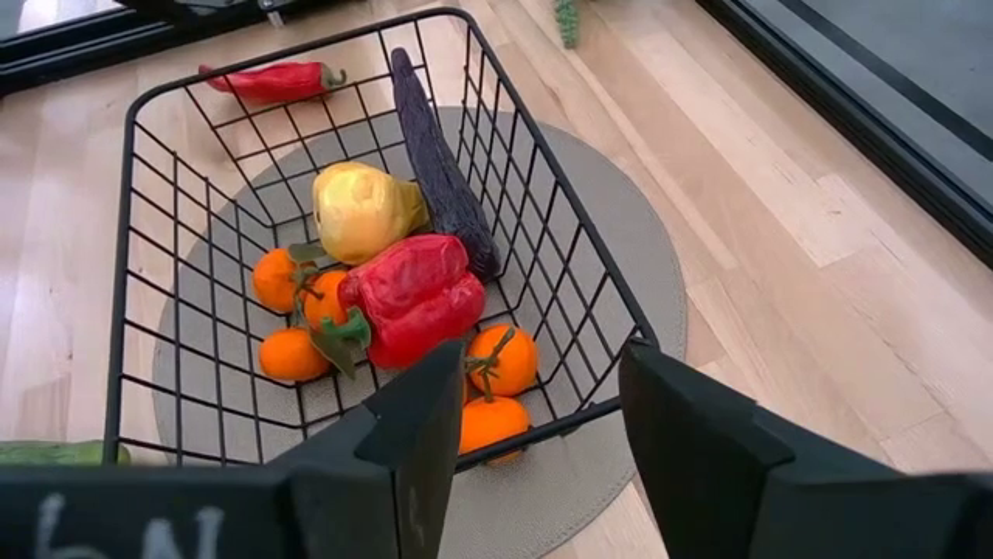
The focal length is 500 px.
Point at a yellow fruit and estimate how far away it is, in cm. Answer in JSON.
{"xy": [365, 210], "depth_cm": 32.1}
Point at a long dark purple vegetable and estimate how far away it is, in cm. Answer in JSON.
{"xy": [442, 163], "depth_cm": 34.5}
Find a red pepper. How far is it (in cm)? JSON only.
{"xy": [413, 295], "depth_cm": 28.8}
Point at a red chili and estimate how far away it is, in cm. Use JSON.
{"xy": [266, 78], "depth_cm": 46.1}
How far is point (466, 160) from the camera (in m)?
0.429
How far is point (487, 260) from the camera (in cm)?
34.6
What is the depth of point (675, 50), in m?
0.483
